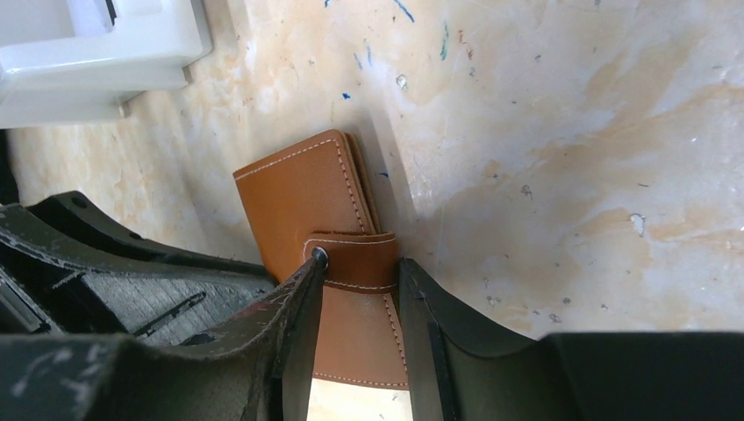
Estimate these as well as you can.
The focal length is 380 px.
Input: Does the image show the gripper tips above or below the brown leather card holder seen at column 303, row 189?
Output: Below.
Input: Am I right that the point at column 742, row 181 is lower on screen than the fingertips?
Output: No.
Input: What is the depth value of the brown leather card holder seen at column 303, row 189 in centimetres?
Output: 15.6 cm.
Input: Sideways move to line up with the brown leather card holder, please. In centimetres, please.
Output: 2.4 cm to the left.
